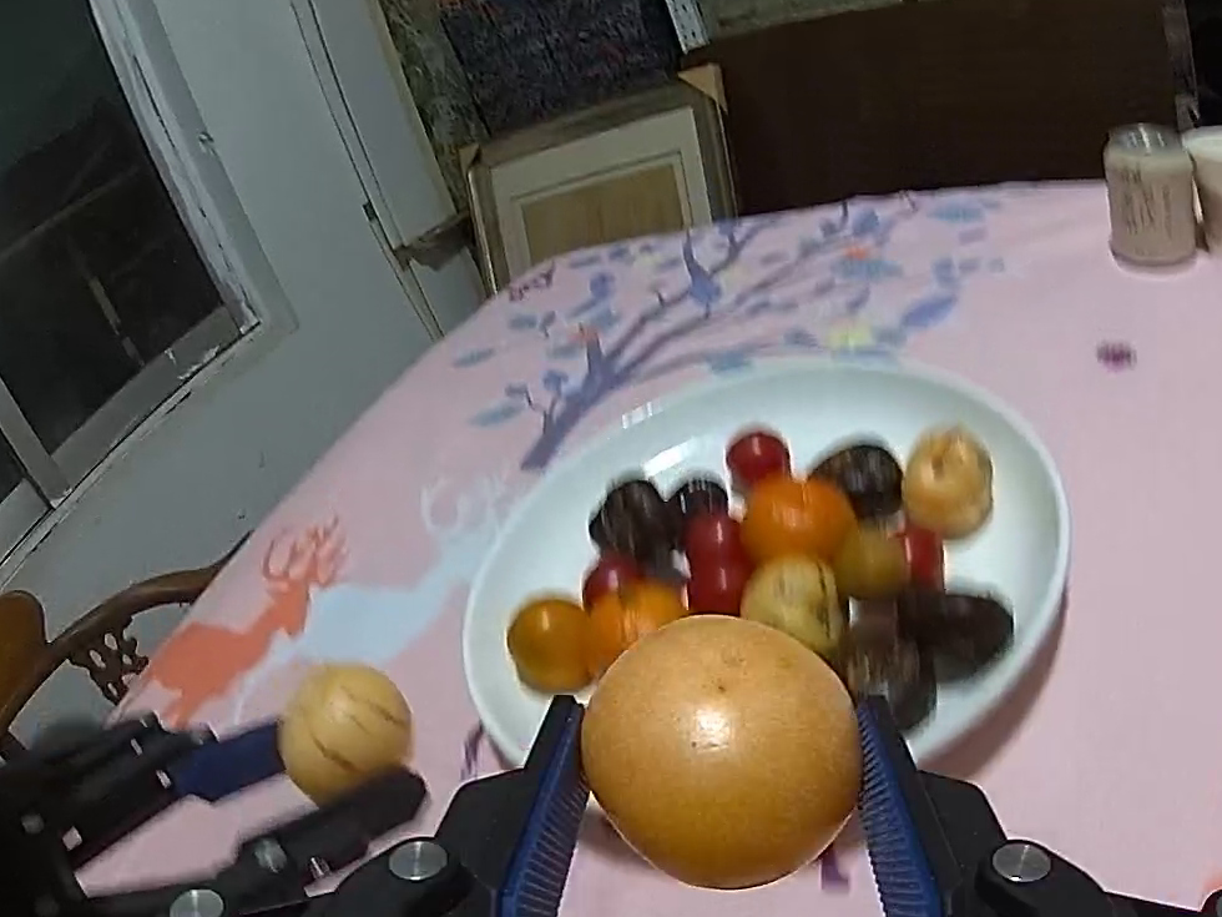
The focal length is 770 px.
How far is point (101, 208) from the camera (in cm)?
100.5
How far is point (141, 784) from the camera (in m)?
0.161
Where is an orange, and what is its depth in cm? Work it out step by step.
Pixel: (791, 513)
Edge pixels: (743, 520), (854, 518)
Apparent span = sqrt((854 - 743)^2 + (520 - 518)^2) = 111 px
True span ≈ 4.4 cm
Distance from the camera = focal length * true span / apparent span = 770 * 4.4 / 111 = 30.5 cm
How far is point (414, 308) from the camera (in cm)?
159.4
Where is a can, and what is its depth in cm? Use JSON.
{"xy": [1151, 175], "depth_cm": 41.4}
